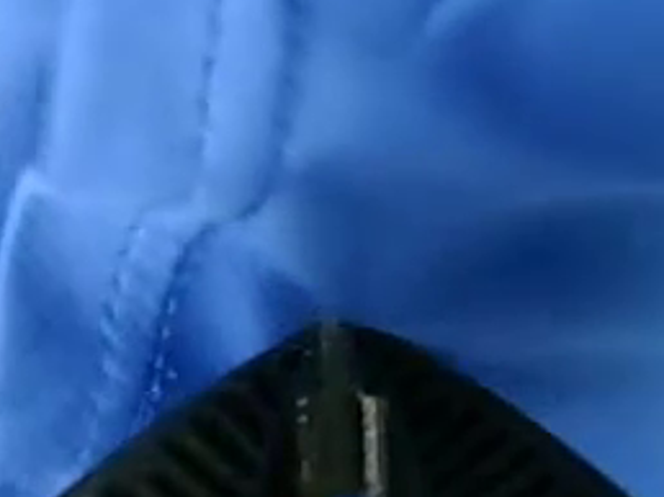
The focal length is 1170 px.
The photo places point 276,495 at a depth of 11 cm.
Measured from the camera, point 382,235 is 12 cm away.
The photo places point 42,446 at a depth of 12 cm.
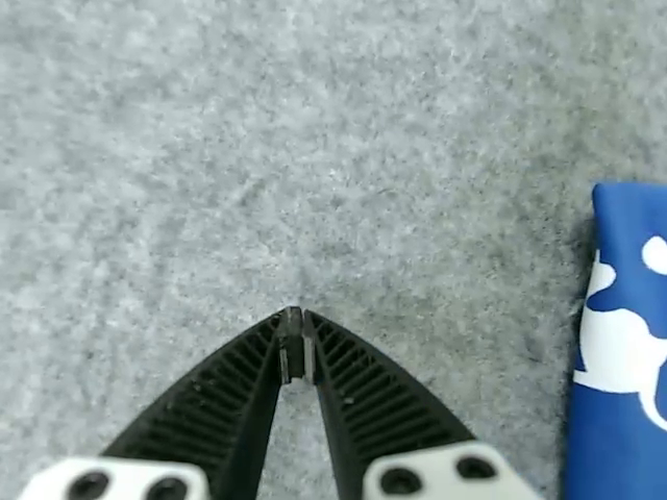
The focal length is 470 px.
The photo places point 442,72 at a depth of 13 cm.
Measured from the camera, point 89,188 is 13 cm away.
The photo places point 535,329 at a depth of 14 cm.
